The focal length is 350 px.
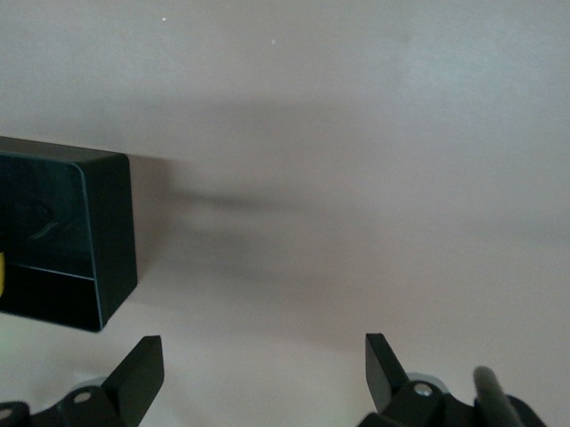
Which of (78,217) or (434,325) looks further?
(78,217)

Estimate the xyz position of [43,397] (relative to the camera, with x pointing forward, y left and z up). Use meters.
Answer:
(0.713, 0.509, -0.381)

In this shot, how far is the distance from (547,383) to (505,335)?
0.098m

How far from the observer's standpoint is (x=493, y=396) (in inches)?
4.20

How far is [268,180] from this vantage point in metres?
0.456

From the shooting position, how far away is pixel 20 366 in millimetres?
690

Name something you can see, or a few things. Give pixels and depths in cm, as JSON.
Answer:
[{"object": "box", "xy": [108, 241], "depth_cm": 44.5}]

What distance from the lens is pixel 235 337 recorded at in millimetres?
559

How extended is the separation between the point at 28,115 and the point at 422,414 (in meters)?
0.602

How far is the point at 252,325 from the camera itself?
54.3 cm

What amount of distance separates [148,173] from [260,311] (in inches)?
10.40

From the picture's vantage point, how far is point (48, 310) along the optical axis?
1.602 feet

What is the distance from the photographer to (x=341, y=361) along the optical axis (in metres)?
0.535

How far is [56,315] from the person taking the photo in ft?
1.575

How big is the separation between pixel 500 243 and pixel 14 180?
69.3 cm

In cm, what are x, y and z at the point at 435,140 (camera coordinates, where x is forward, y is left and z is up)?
(40.0, -17.2, 8.6)

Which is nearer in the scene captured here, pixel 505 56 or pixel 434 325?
pixel 505 56

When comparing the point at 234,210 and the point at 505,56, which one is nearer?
the point at 505,56
